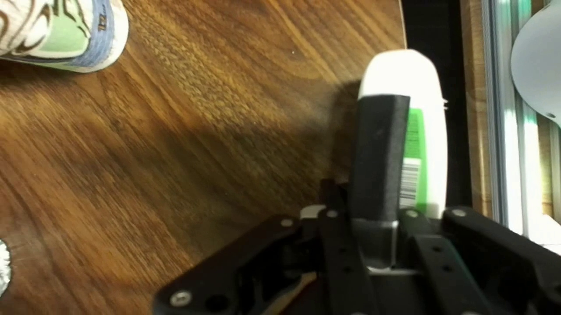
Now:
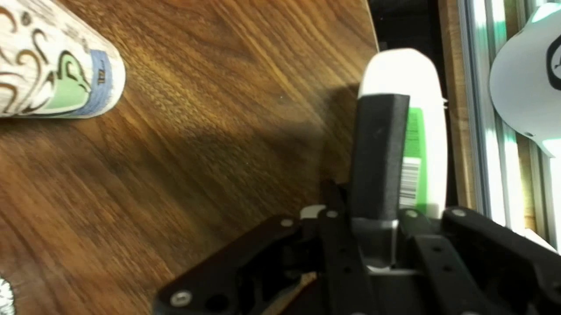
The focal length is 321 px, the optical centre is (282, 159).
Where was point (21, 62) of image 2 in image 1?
out of view
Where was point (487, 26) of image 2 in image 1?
[510, 1]
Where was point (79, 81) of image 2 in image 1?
[77, 22]
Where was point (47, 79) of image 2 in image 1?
[42, 13]
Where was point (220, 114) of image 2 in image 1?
[228, 70]
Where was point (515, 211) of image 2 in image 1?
[532, 196]
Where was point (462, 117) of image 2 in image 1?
[479, 97]
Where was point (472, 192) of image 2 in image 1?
[487, 176]
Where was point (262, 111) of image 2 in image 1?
[273, 68]
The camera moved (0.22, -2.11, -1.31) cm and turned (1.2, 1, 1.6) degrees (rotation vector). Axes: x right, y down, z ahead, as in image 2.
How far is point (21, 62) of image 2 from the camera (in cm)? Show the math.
Same point in image 1: out of view, so can't triangulate
Depth by eye ≈ 14.1 cm
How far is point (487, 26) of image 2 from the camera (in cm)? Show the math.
Same point in image 1: (510, 1)
Lens distortion: small
Without the rotation = (510, 1) rotated by (-1.2, -1, -1.6) degrees = (495, 5)
Parallax in y = 5 − 26 = -21 px
Pixels from centre = 5 − 159 = -154 px
Depth = (focal length × move down − pixels from centre × move ahead) / parallax = (321 × (-2.11) − (-154) × (-1.31)) / (-21) = (-677.31 − 201.74) / (-21) = -879.05 / (-21) = 41.9 cm
